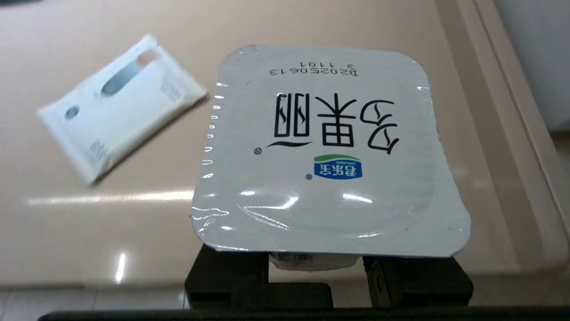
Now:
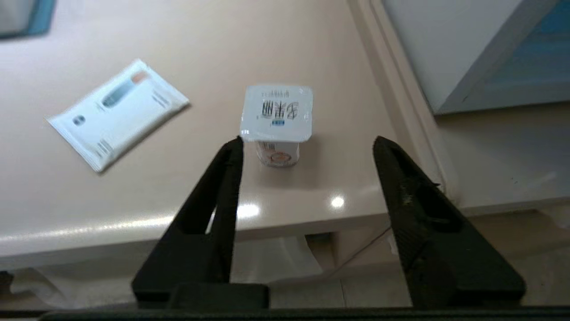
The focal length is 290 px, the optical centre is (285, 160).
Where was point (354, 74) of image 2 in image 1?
[428, 63]
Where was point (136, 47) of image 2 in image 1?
[148, 18]
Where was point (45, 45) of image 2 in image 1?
[47, 14]
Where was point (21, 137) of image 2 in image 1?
[7, 130]
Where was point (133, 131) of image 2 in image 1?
[134, 131]
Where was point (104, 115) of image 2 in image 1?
[101, 107]
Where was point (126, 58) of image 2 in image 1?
[134, 33]
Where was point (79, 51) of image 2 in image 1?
[81, 23]
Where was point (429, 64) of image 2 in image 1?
[552, 54]
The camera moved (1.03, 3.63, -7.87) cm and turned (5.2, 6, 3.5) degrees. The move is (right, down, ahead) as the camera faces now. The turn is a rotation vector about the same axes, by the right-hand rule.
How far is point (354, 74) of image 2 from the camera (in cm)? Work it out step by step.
Match in image 1: (428, 63)
Lens distortion: small
With the camera's turn undone = (428, 63) rotated by (-5.2, -6, -3.5) degrees = (384, 88)
Parallax in x = 384 − 354 = 30 px
Pixels from centre = 384 − 285 = 99 px
Depth = (focal length × move right − pixels from centre × move ahead) / parallax = (290 × 1.03 − 99 × (-7.87)) / 30 = (298.7 − (-779.13)) / 30 = 1077.83 / 30 = 35.9 cm
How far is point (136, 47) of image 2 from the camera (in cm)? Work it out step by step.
Match in image 1: (148, 18)
Lens distortion: small
With the camera's turn undone = (148, 18) rotated by (-5.2, -6, -3.5) degrees = (107, 52)
Parallax in x = 107 − 136 = -29 px
Pixels from centre = 107 − 285 = -178 px
Depth = (focal length × move right − pixels from centre × move ahead) / parallax = (290 × 1.03 − (-178) × (-7.87)) / (-29) = (298.7 − 1400.86) / (-29) = -1102.16 / (-29) = 38.0 cm
